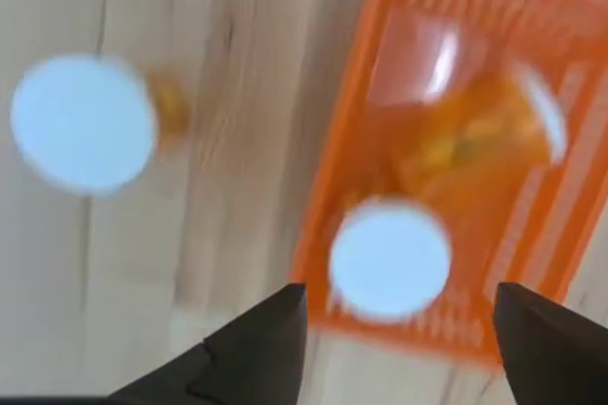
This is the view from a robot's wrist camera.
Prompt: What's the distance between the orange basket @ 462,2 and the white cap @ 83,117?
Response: It comes to 14.7 centimeters.

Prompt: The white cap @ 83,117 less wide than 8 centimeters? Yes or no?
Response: Yes.

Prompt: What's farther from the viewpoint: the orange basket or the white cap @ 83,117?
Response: The orange basket is the more distant one.

